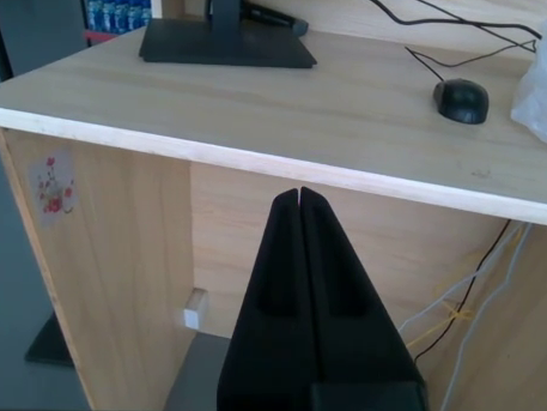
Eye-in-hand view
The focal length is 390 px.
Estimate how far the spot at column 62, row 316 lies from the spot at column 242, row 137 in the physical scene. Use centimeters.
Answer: 35.5
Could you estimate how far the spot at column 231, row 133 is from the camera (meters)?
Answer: 0.336
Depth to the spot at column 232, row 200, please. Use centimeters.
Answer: 86.8
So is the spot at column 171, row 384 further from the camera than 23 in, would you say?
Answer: Yes.
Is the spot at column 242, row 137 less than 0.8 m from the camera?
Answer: Yes.
